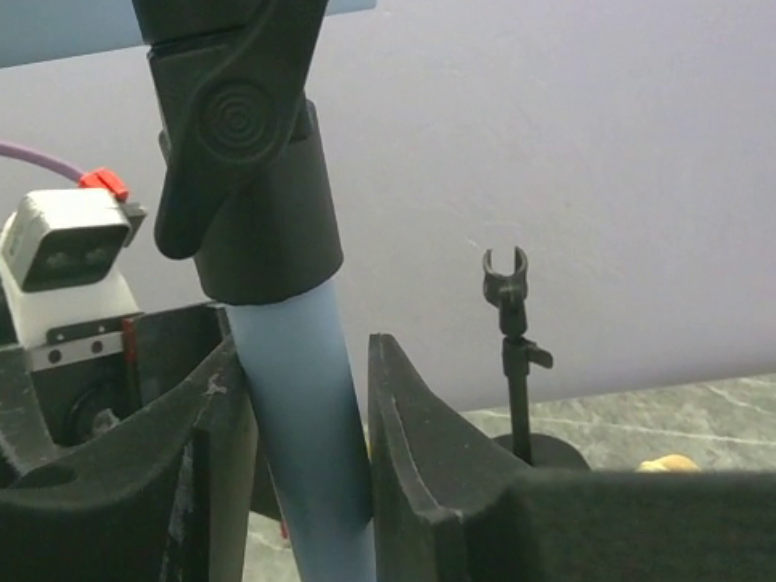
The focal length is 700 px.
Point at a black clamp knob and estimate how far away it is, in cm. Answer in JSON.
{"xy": [232, 118], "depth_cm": 9.8}
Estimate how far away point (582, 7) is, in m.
0.634
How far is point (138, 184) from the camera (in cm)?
71.2
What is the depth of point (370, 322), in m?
0.763
